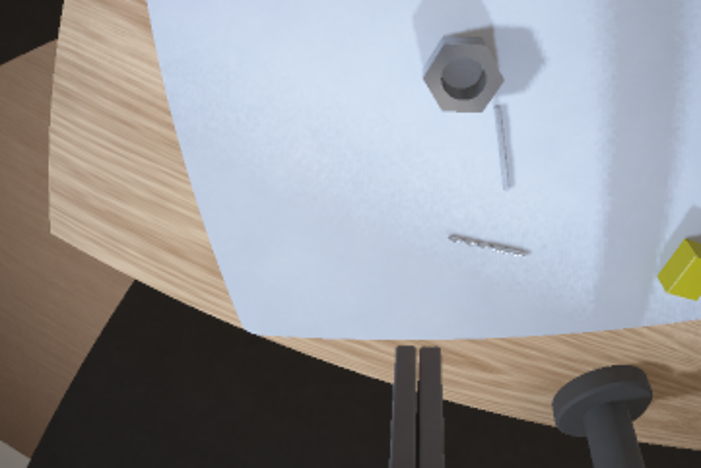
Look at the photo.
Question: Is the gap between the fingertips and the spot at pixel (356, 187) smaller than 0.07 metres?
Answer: nope

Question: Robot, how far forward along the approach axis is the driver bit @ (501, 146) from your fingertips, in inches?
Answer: 5.5 inches

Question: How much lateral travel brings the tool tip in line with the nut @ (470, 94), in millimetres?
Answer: 24 millimetres right

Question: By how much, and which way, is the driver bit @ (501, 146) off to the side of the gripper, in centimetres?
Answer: 4.3 centimetres right

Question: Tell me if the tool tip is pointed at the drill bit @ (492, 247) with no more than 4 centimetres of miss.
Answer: nope

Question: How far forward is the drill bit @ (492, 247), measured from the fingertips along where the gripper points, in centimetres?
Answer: 13.8 centimetres

